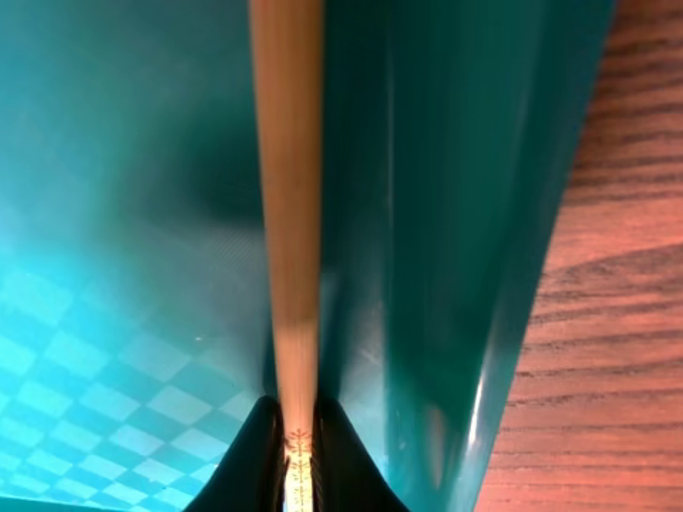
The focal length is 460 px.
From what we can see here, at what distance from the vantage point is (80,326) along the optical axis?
89 millimetres

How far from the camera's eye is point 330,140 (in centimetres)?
6.2

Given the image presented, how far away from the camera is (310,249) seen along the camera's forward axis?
69mm

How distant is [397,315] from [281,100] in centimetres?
4.3

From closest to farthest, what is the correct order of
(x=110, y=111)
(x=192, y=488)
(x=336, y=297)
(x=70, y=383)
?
1. (x=110, y=111)
2. (x=336, y=297)
3. (x=70, y=383)
4. (x=192, y=488)

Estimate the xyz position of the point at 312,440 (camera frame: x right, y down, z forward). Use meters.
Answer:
(-0.006, 0.037, 0.093)

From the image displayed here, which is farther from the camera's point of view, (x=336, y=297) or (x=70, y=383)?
(x=70, y=383)

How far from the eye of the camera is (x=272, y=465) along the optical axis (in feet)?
0.246

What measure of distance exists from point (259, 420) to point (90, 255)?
0.041 meters

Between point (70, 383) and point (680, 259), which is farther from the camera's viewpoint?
point (70, 383)

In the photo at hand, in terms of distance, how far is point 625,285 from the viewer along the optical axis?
72mm

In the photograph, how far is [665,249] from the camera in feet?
0.223

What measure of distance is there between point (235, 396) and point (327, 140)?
0.064m

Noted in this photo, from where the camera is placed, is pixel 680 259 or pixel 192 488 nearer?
pixel 680 259

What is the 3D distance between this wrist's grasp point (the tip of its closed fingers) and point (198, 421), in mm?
30

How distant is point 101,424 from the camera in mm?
115

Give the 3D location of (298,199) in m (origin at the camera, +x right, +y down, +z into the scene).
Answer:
(-0.006, -0.008, 0.063)

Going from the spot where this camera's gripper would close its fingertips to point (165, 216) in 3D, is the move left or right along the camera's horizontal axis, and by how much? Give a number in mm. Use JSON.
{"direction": "left", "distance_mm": 18}

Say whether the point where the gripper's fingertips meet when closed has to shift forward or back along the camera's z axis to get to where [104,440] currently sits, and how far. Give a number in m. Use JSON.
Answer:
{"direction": "forward", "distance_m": 0.027}

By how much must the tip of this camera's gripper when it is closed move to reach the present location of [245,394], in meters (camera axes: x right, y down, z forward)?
(-0.011, -0.004, 0.005)

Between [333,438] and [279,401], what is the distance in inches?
0.77

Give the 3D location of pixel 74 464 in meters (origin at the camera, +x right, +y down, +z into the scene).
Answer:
(-0.082, 0.064, 0.134)

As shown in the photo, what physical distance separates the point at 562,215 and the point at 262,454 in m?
0.055

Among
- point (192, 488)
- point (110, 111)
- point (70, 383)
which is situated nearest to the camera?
point (110, 111)

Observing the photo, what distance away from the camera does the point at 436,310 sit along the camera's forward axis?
0.262 feet

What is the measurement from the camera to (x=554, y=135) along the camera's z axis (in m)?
0.059
